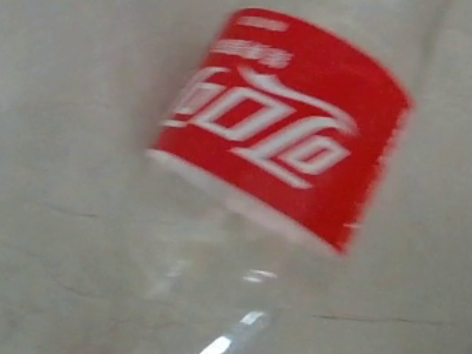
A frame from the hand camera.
1. Tell me if the red label at x=289, y=116 would slide into a 22 mm opening without touching the sides. True or false?
false
2. Tell me the distance from the camera to the red label at x=289, y=116. Use a full sentence.
The estimated depth of the red label at x=289, y=116 from the camera is 128 mm.
